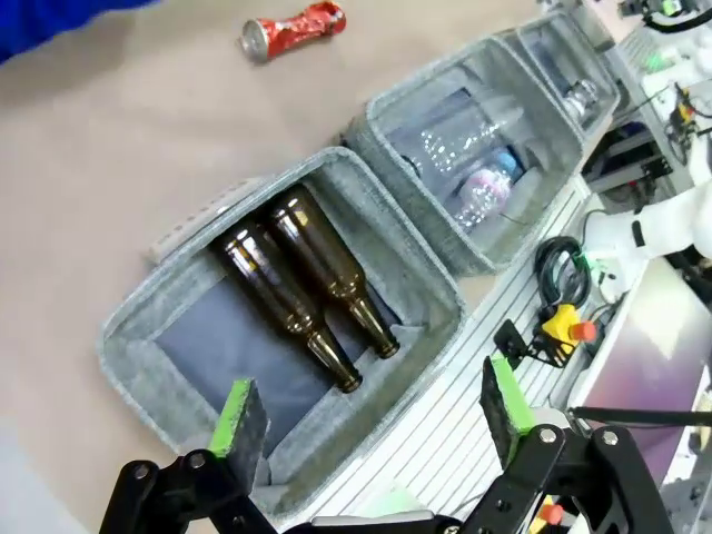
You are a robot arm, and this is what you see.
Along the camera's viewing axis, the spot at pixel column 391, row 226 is 38.8cm out.
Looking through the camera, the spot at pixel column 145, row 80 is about 35.8cm away.
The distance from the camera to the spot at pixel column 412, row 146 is 48.6cm.
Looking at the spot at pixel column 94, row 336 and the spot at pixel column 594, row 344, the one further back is the spot at pixel column 594, row 344.
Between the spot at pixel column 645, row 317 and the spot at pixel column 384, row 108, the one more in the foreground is the spot at pixel column 384, row 108.
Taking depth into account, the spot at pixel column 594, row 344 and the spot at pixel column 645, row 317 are 19.0cm apart.
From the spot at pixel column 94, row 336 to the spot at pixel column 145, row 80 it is 26.9cm.
